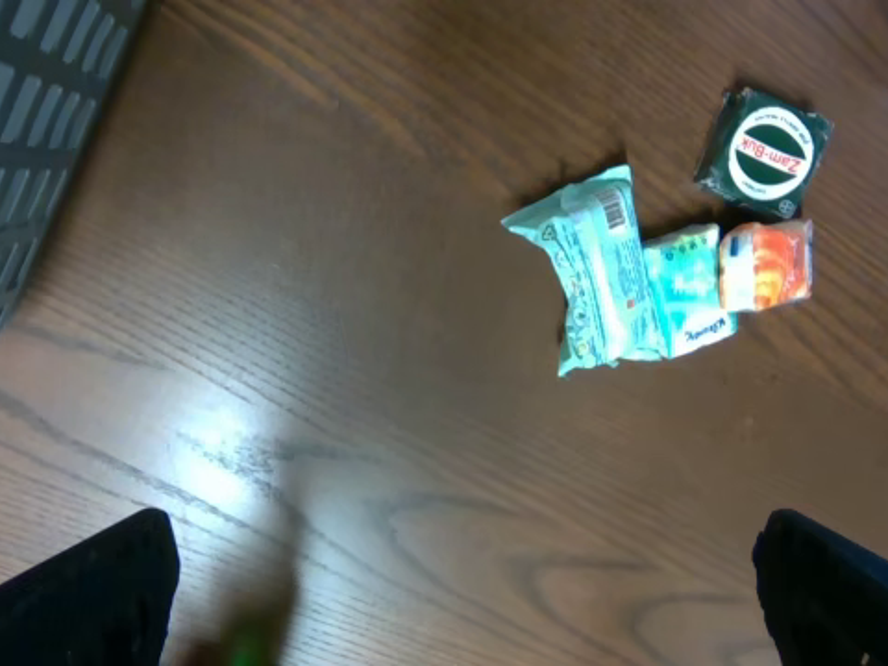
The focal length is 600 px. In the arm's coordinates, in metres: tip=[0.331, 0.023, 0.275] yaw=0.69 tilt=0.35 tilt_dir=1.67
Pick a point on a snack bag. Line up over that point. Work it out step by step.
Snack bag: pixel (766, 278)
Spot straight below the gripper: (368, 312)
Gap right in the image ~ 0.234 m
Gap up in the image ~ 0.023 m
Image right, in the arm's axes = (cos(yaw), sin(yaw)) = (cos(0.69), sin(0.69)) = (0.771, 0.637)
Image up, in the arm's axes = (-sin(yaw), cos(yaw)) = (-0.637, 0.771)
Move = gap right * image right + gap up * image up = 0.234 * (0.771, 0.637) + 0.023 * (-0.637, 0.771) = (0.166, 0.167) m
New position = tip + move = (0.331, 0.023) + (0.166, 0.167) = (0.497, 0.190) m
Length of the move = sqrt(0.166**2 + 0.167**2) = 0.235 m
Lined up before the move (within 0.02 m)? 0.235 >= 0.02, so no
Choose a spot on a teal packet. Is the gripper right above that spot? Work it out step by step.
Teal packet: pixel (578, 222)
Spot straight below the gripper: (368, 312)
Gap right in the image ~ 0.118 m
Gap up in the image ~ 0.054 m
Image right, in the arm's axes = (cos(yaw), sin(yaw)) = (cos(0.69), sin(0.69)) = (0.771, 0.637)
Image up, in the arm's axes = (-sin(yaw), cos(yaw)) = (-0.637, 0.771)
Move = gap right * image right + gap up * image up = 0.118 * (0.771, 0.637) + 0.054 * (-0.637, 0.771) = (0.057, 0.117) m
New position = tip + move = (0.331, 0.023) + (0.057, 0.117) = (0.388, 0.140) m
Length of the move = sqrt(0.057**2 + 0.117**2) = 0.130 m
Lined up (within 0.02 m)? 0.130 >= 0.02, so no
